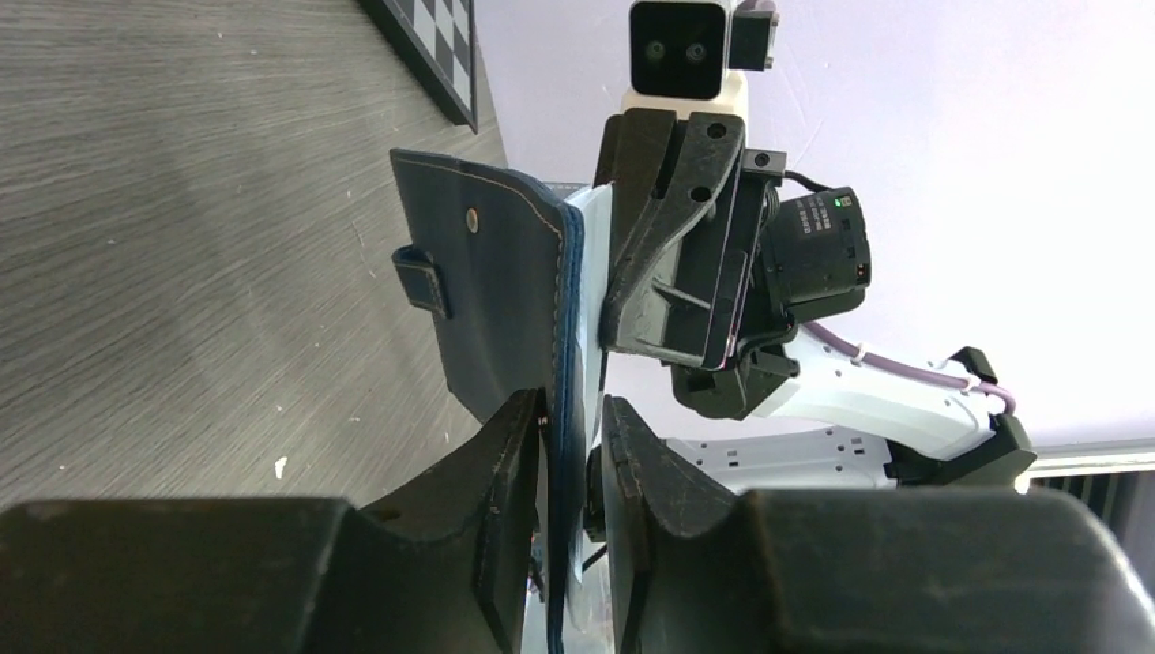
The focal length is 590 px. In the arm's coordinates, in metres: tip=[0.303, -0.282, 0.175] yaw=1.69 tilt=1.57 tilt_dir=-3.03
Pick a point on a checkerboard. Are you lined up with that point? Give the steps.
Checkerboard: at (426, 26)
Going straight down, the gripper lands at: (69, 475)
Offset right in the image ≈ 0.043 m
Offset up in the image ≈ 0.397 m
Image right, in the arm's axes = (cos(yaw), sin(yaw)) = (cos(1.69), sin(1.69)) = (-0.119, 0.993)
Image up, in the arm's axes = (-sin(yaw), cos(yaw)) = (-0.993, -0.119)
Move = offset right * image right + offset up * image up = 0.043 * (-0.119, 0.993) + 0.397 * (-0.993, -0.119) = (-0.399, -0.005) m
Target = tip + move = (0.303, -0.282) + (-0.399, -0.005) = (-0.096, -0.287) m
Length of the move = sqrt((-0.399)^2 + (-0.005)^2) = 0.399 m
Lined up (within 0.02 m)? 0.399 >= 0.02, so no
